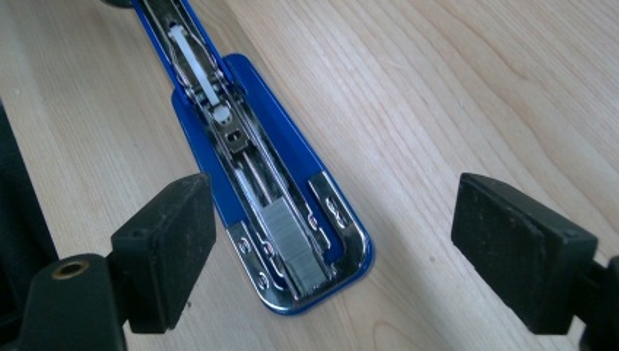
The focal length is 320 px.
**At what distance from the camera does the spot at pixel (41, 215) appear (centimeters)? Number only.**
21.7

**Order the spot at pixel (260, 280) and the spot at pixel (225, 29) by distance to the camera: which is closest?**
spot at pixel (260, 280)

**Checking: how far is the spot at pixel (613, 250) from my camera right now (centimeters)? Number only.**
13.8

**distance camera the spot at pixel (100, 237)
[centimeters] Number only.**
16.9

